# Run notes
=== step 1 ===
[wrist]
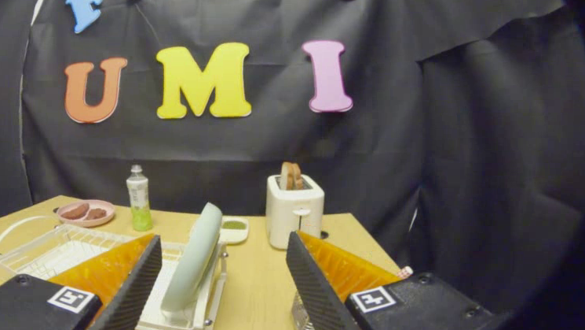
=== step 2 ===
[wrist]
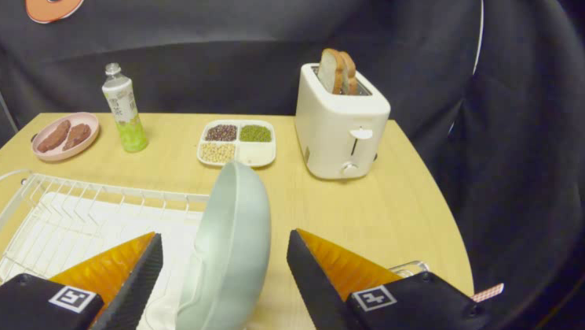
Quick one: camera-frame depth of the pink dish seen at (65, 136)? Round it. about 45 cm
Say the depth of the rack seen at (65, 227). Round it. about 28 cm
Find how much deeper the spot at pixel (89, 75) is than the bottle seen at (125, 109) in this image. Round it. about 12 cm
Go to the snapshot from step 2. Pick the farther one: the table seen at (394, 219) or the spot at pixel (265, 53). the spot at pixel (265, 53)
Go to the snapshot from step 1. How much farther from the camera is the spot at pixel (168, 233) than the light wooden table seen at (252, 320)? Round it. about 29 cm
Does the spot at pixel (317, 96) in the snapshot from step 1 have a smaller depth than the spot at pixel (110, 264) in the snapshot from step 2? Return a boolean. false
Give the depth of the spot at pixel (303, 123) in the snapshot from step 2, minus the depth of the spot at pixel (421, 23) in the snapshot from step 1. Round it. -22 cm
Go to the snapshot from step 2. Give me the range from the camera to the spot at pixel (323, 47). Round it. about 60 cm
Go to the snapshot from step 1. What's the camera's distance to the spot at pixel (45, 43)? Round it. about 59 cm
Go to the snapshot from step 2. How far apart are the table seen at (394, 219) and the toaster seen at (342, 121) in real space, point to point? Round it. about 22 cm
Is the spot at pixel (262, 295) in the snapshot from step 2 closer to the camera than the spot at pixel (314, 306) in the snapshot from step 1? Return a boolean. false
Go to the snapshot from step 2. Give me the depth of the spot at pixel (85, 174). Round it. about 39 cm
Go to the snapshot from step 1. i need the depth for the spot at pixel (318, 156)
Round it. about 90 cm
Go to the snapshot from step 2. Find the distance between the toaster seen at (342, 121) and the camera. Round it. about 39 cm
